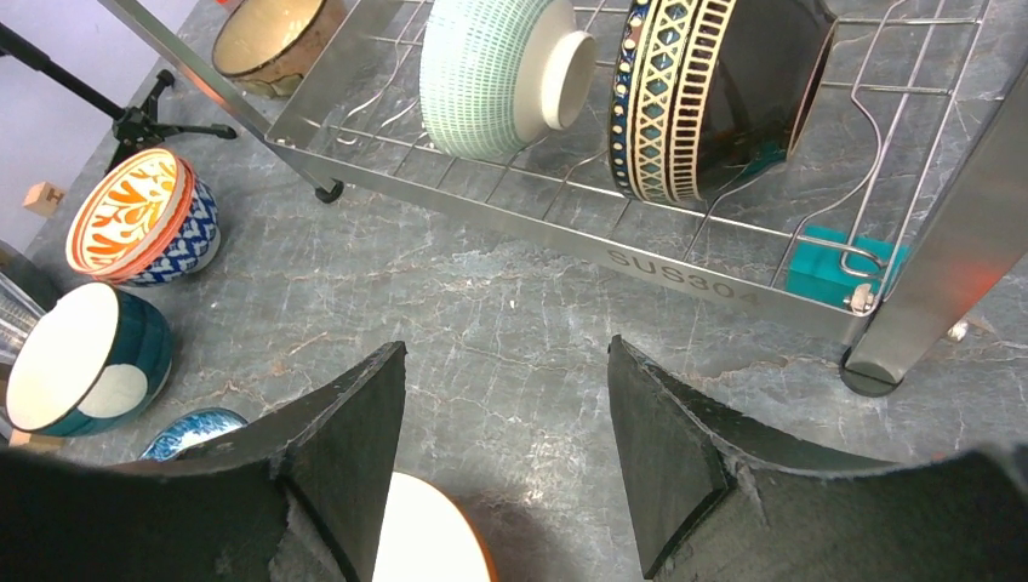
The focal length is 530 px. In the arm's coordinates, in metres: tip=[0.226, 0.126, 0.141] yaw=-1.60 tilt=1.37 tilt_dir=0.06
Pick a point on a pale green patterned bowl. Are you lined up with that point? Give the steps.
Pale green patterned bowl: pixel (508, 55)
Where the gripper would land if lowered straight down: (612, 438)
Error right in the image ≈ -0.008 m
Error up in the image ≈ 0.151 m
Image right, in the arm's axes = (cos(yaw), sin(yaw)) = (cos(-1.60), sin(-1.60)) = (-0.029, -1.000)
Image up, in the arm's axes = (-sin(yaw), cos(yaw)) = (1.000, -0.029)
Move = error right · image right + error up · image up = -0.008 · (-0.029, -1.000) + 0.151 · (1.000, -0.029) = (0.151, 0.004) m
Target = tip + move = (0.226, 0.126) + (0.151, 0.004) = (0.377, 0.130) m
Distance to move = √(0.151² + 0.004²) = 0.151 m
Lined up (within 0.02 m)? 0.151 ≥ 0.02, so no
